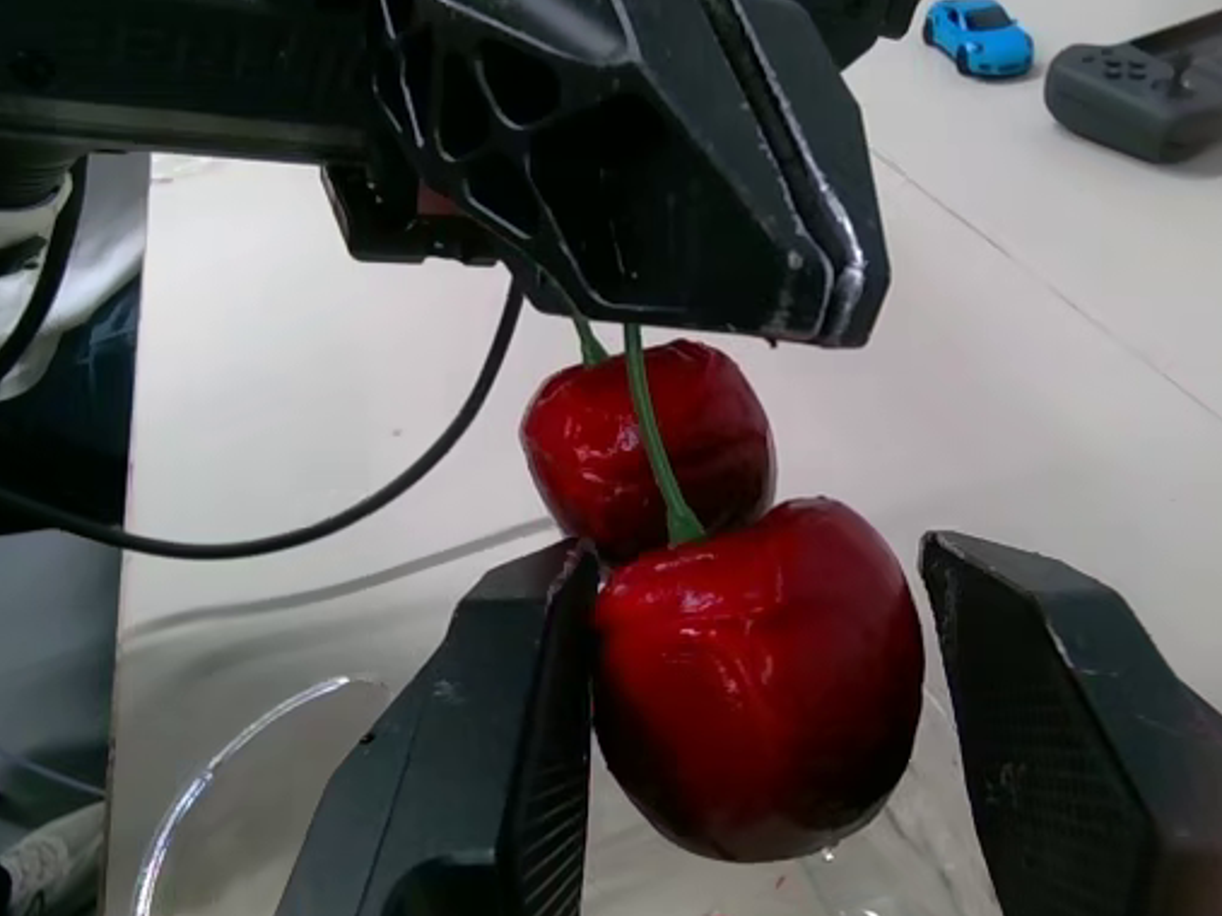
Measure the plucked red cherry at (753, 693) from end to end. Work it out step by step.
Real size ≈ 3.0 cm
Edges: (604, 747), (919, 633)
Apparent size = √((919 - 604)² + (747 - 633)²) = 335 px
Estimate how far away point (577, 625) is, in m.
0.08
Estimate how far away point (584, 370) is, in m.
0.10
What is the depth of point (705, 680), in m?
0.08
